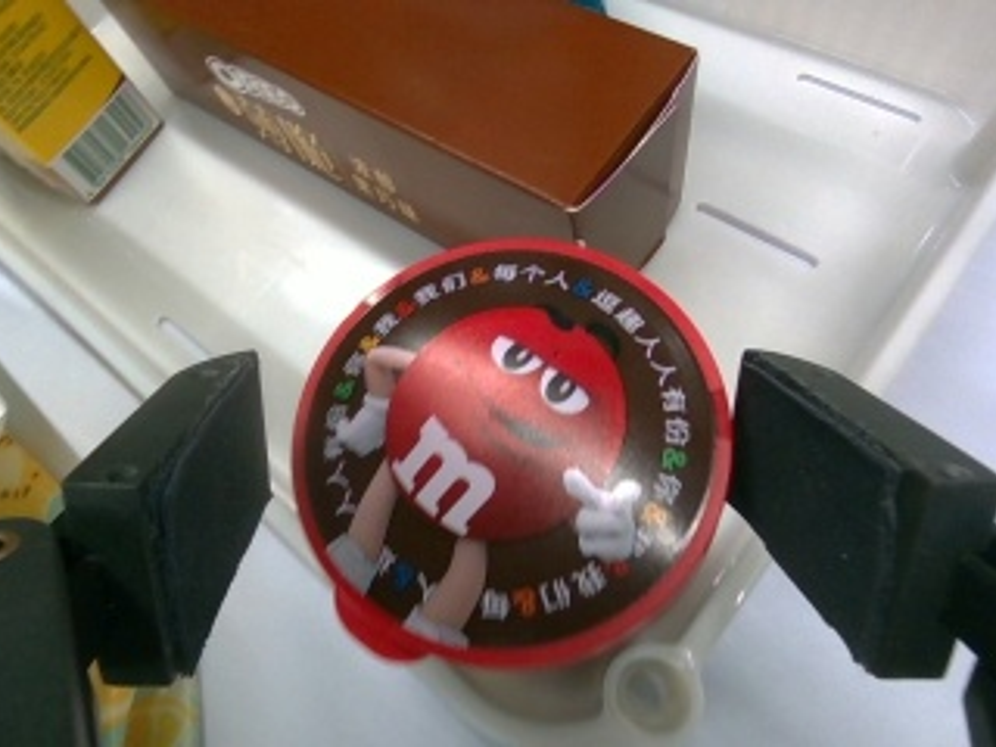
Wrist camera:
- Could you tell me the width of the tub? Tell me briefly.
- Maybe 0.05m.
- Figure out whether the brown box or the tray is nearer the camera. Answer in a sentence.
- Pretty sure it's the brown box.
